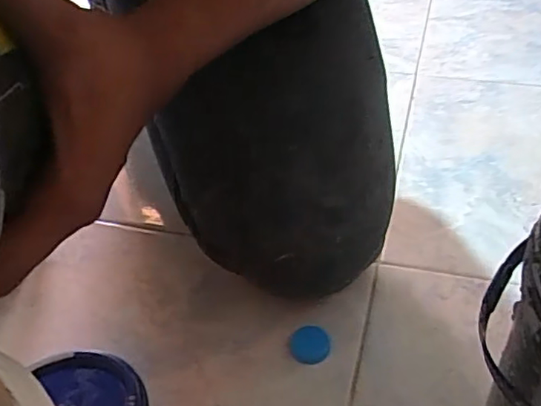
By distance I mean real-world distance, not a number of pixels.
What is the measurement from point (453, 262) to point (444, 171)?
154mm

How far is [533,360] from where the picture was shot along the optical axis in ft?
0.718

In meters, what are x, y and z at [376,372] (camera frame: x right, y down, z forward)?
(0.078, 0.124, 0.404)

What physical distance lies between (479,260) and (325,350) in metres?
0.169

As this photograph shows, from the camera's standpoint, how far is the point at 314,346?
0.427 m

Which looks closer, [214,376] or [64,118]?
[64,118]

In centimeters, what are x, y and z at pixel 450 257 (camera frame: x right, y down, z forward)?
(16.2, 4.9, 49.0)

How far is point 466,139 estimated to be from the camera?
647 millimetres

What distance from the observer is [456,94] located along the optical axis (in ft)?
2.390

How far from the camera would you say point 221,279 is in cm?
48.8

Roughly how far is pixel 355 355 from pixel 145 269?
8.14 inches

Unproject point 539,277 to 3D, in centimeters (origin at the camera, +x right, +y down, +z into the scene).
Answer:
(10.4, 2.9, 20.9)

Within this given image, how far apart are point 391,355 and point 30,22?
0.324 meters

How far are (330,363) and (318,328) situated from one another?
29 millimetres

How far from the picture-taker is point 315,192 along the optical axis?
367mm

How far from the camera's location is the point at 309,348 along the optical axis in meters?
0.427

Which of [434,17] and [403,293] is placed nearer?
[403,293]

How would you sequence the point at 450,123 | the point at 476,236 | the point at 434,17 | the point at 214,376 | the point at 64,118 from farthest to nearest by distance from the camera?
the point at 434,17 → the point at 450,123 → the point at 476,236 → the point at 214,376 → the point at 64,118

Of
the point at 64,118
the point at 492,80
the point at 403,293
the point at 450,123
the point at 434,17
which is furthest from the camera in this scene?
the point at 434,17

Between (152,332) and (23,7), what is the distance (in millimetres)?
296

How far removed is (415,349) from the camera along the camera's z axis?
0.415 metres

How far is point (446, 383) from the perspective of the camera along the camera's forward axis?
38.3cm
